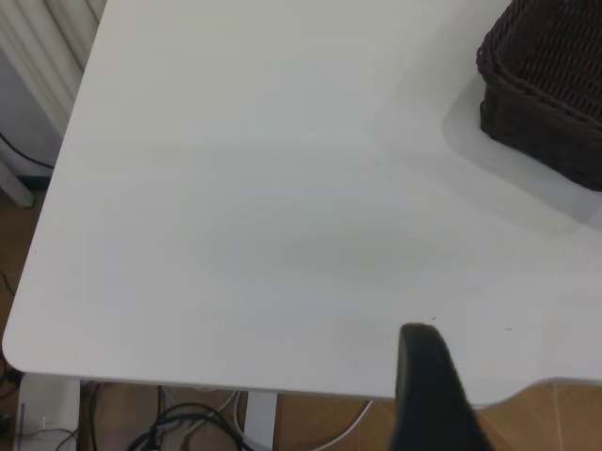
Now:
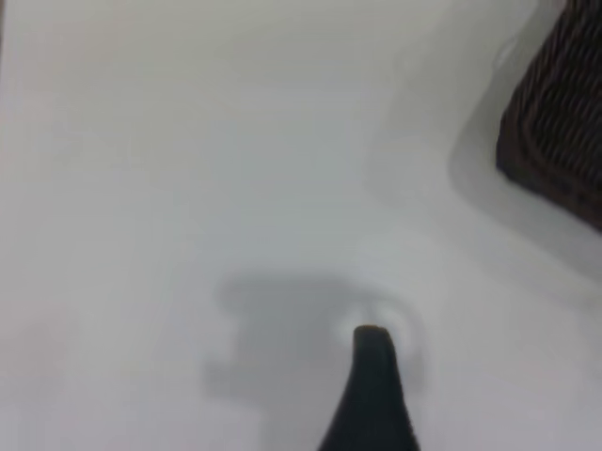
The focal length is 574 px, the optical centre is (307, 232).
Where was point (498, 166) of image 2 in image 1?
[482, 129]
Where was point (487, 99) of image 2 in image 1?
[473, 84]
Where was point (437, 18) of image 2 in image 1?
[435, 30]
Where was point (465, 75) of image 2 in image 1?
[455, 68]
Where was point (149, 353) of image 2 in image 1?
[176, 254]
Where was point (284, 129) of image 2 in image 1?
[309, 97]
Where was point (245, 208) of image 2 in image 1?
[271, 150]
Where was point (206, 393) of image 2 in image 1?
[222, 288]
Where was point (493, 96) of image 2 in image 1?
[478, 82]
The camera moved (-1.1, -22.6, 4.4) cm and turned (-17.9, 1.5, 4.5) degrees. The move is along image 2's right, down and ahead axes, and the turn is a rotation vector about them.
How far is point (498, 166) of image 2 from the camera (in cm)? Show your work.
In image 1: (482, 129)
Lens distortion: small
With the camera's turn undone = (482, 129) rotated by (17.9, -1.5, -4.5) degrees = (468, -87)
Parallax in y = -87 - 166 = -253 px
Pixels from centre = -87 - 232 = -319 px
Depth = (focal length · move down - pixels from centre · move ahead) / parallax = (574 · (-22.6) - (-319) · 4.4) / (-253) = (-12972.4 - (-1403.6)) / (-253) = -11568.8 / (-253) = 45.7 cm
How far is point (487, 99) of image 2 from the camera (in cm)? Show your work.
In image 1: (473, 84)
Lens distortion: small
With the camera's turn undone = (473, 84) rotated by (17.9, -1.5, -4.5) degrees = (459, -144)
Parallax in y = -144 - 99 = -243 px
Pixels from centre = -144 - 232 = -376 px
Depth = (focal length · move down - pixels from centre · move ahead) / parallax = (574 · (-22.6) - (-376) · 4.4) / (-243) = (-12972.4 - (-1654.4)) / (-243) = -11318 / (-243) = 46.6 cm
